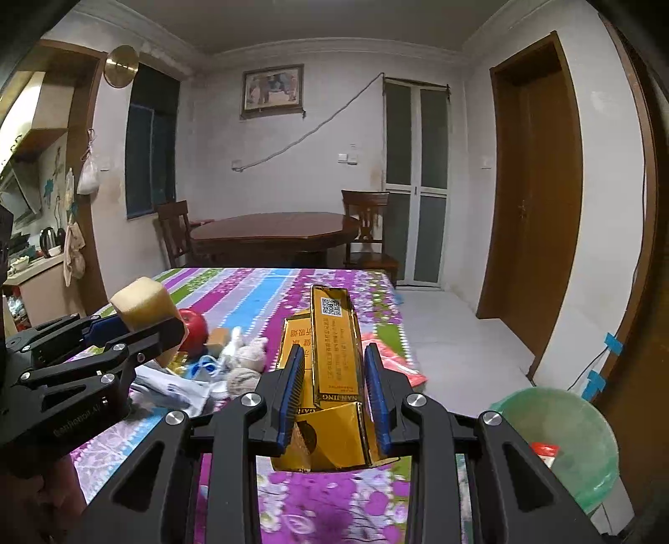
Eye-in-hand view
Compute the depth of pixel (x=284, y=66) in camera coordinates. In centimeters, please.
=> ~173 cm
How far away from the viewer does pixel (x=226, y=240) sit, in centimeters?
=> ~122 cm
Pixel (x=285, y=242) closer than pixel (x=299, y=196)?
=> yes
